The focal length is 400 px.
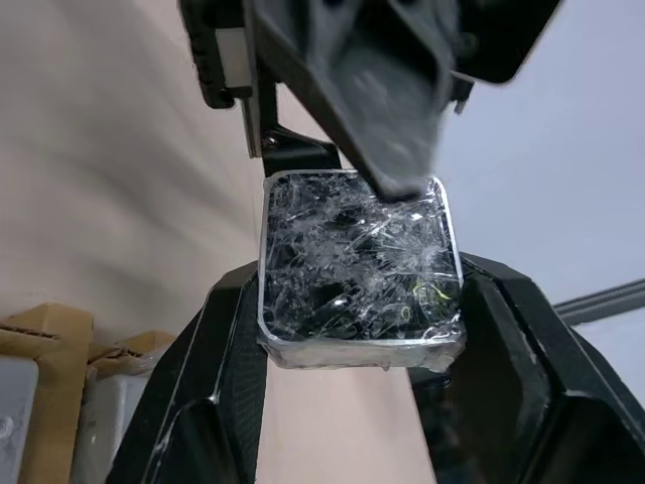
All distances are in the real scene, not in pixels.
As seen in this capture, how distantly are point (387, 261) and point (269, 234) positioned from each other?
1.06 inches

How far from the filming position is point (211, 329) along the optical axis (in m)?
0.07

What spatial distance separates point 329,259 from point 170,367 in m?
0.04

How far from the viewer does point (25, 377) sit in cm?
11.0

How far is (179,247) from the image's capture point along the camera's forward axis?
246mm

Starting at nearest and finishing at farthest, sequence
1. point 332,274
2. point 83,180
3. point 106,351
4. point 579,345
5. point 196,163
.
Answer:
point 579,345
point 332,274
point 106,351
point 83,180
point 196,163

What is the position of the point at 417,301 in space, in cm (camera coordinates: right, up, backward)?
(2.0, -1.3, -8.1)

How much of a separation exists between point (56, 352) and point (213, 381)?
10.1 centimetres

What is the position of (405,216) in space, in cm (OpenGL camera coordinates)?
(2.0, 0.5, -9.2)

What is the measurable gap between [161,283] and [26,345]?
9.7 centimetres

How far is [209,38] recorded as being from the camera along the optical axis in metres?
0.11

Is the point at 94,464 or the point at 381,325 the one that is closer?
the point at 381,325

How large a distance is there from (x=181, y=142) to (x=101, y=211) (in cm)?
9.9

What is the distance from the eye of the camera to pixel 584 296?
0.74 meters

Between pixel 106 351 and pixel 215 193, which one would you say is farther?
pixel 215 193

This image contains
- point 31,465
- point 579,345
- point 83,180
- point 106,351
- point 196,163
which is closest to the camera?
point 579,345

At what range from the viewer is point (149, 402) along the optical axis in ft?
0.20

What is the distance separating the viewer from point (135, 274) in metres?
0.21

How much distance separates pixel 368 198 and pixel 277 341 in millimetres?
40

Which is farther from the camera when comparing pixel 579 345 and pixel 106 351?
pixel 106 351

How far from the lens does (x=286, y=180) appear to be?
9.9cm

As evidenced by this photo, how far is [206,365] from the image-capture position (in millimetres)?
64

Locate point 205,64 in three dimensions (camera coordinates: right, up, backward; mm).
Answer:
(-35, 54, -121)
